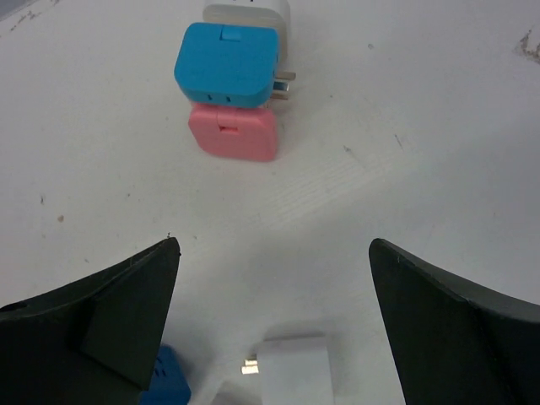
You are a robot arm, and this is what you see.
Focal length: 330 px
In the image, which direction should the white adapter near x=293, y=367 be nudged to increase its distance from the blue plug block near x=170, y=388, left or right? -> right
If a sheet were pulled sideways across the picture so it covered the white adapter before the blue plug block near x=170, y=388, which side would it come from, left or right? -> right
If each object's y is its pixel distance from the top edge of the image, which is farther from zero, the blue cube socket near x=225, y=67 or the blue plug block near x=170, y=388? -> the blue plug block
